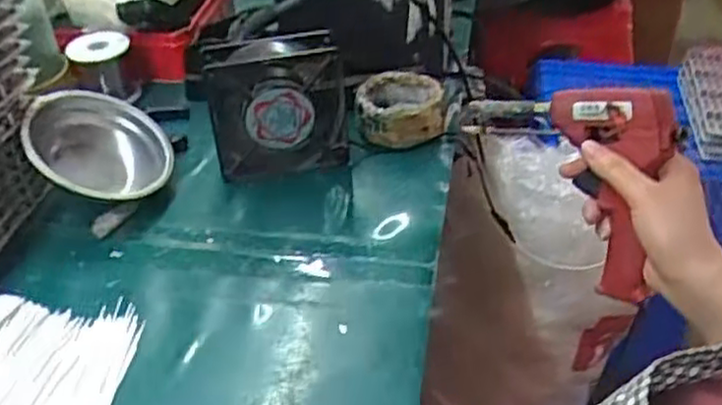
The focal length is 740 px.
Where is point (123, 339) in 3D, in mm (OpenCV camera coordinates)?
(-170, 98, 528)

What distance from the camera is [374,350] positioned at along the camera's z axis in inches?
20.53

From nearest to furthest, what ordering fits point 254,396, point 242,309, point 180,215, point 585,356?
point 254,396, point 242,309, point 180,215, point 585,356

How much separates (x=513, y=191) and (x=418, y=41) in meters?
0.206

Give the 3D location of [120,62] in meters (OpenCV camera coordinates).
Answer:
(-0.259, -0.151, 0.793)

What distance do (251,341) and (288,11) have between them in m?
0.398

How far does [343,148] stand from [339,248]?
13.2 cm

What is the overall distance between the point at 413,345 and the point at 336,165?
0.782 feet

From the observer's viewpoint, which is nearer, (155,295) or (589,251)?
(155,295)

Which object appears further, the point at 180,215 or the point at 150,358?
the point at 180,215

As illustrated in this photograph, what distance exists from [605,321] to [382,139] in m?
0.422

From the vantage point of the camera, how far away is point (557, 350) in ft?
3.032

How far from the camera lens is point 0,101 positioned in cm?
58.8

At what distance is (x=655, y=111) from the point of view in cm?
49.7

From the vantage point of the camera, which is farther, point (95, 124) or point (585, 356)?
point (585, 356)

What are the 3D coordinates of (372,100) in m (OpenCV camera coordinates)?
(0.011, -0.103, 0.747)

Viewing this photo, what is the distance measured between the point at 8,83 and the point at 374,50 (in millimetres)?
363

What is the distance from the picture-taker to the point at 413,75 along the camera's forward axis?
75.7cm

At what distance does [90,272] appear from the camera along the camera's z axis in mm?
580

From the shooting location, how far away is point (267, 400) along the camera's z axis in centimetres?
48.7

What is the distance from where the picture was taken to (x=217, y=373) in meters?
0.504

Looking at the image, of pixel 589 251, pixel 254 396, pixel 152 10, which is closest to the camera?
pixel 254 396

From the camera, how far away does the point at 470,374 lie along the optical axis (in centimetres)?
92.8
